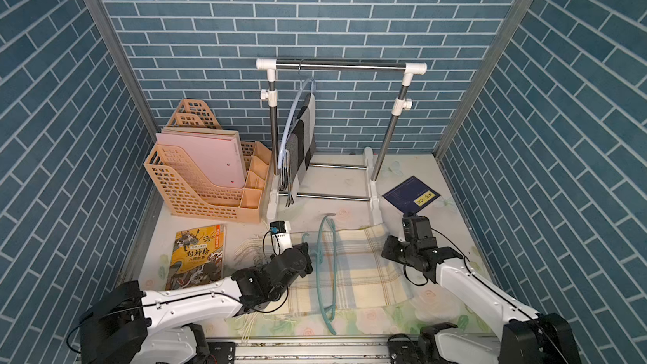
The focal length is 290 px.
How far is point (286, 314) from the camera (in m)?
0.821
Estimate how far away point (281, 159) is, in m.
0.745
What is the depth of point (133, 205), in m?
1.021
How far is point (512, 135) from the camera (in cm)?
86.0
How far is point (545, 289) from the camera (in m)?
0.752
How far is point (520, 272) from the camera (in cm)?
83.2
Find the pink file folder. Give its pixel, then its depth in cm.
(219, 161), 92.3 cm
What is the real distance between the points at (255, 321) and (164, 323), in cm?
41.6
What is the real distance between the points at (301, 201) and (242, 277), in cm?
52.3
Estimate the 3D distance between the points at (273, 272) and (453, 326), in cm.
45.2
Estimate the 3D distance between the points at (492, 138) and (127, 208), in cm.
125.5
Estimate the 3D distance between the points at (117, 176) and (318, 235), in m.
0.681
